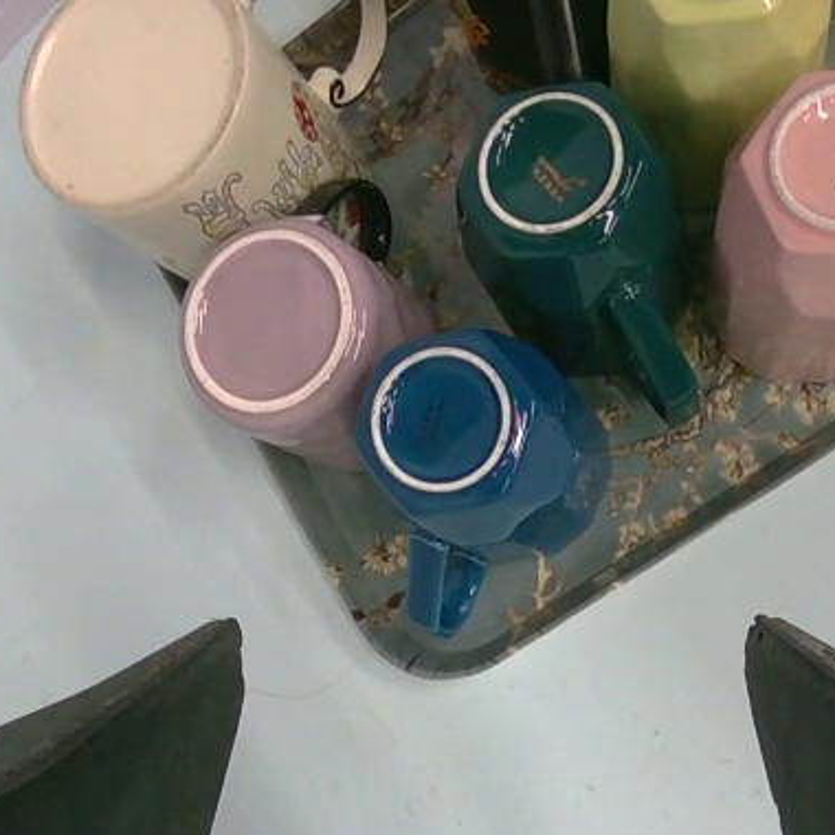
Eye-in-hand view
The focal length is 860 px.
In top-left-origin pixel coordinates, is the y of the large cream mug near (172, 121) minus the y of the blue mug near (480, 440) positive or negative?
A. negative B. positive
-> A
Wedging a spacer between the blue mug near (480, 440) and the lilac mug near (293, 313), should it be placed just left or right of the blue mug near (480, 440) in the image?
A. right B. left
-> B
If the large cream mug near (172, 121) should be pushed away from the blue mug near (480, 440), do the fingers go on its right or left side in the camera image?
A. right B. left
-> A
Counting pixel rows from the top of the image, which of the blue mug near (480, 440) or the lilac mug near (293, 313) has the lower row index?
A. the blue mug B. the lilac mug
-> B
